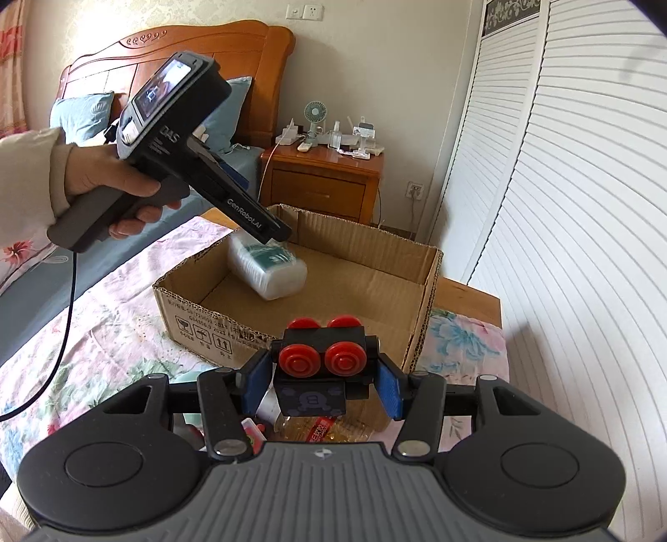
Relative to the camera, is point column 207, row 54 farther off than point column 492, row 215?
Yep
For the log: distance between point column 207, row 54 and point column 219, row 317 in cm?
151.1 centimetres
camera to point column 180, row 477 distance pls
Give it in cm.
4.5 centimetres
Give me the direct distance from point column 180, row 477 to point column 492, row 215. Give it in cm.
85.1 centimetres
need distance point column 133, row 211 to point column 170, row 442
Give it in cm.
20.3 centimetres
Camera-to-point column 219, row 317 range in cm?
25.4 centimetres
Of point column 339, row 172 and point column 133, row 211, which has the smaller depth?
Point column 133, row 211
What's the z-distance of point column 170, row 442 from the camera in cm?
5.4 centimetres
